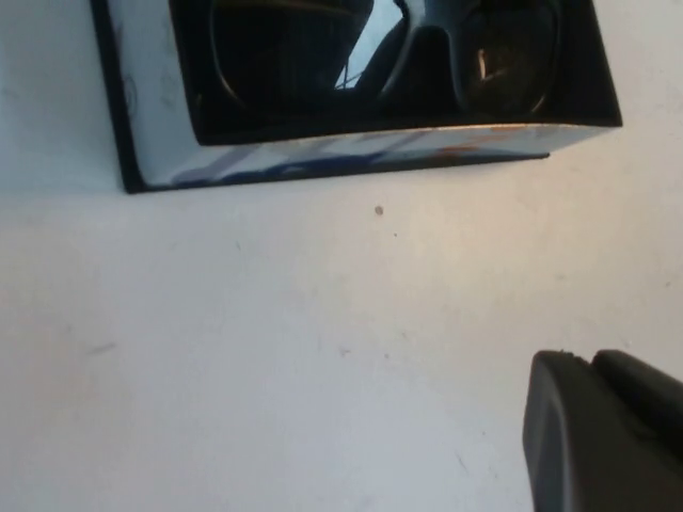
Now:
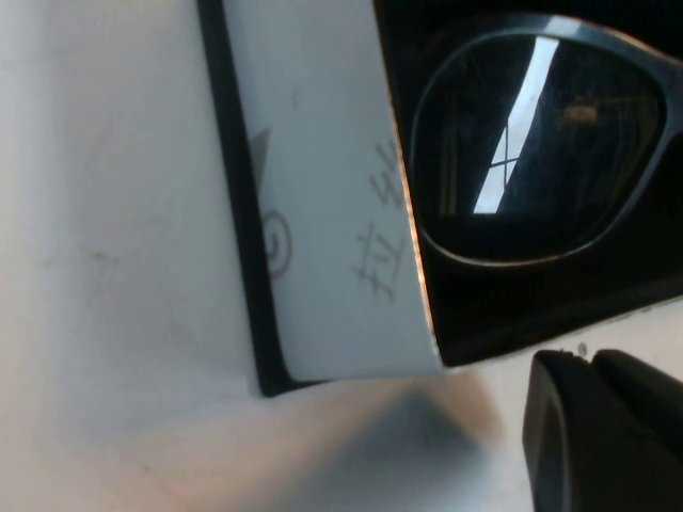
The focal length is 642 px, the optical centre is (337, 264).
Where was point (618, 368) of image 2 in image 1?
on the gripper
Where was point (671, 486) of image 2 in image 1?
on the gripper
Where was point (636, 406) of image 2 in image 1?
on the gripper
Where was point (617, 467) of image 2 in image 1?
on the gripper
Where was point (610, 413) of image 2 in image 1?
on the gripper
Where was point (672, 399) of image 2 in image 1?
on the gripper
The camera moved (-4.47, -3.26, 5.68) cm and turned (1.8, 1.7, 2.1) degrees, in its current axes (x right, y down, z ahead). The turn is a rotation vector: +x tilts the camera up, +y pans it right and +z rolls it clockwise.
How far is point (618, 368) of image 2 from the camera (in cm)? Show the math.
Match in image 1: it moves with the camera, so can't triangulate
Estimated depth ≈ 10.2 cm
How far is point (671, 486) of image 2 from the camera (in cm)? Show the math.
Match in image 1: it moves with the camera, so can't triangulate
Estimated depth ≈ 6.7 cm
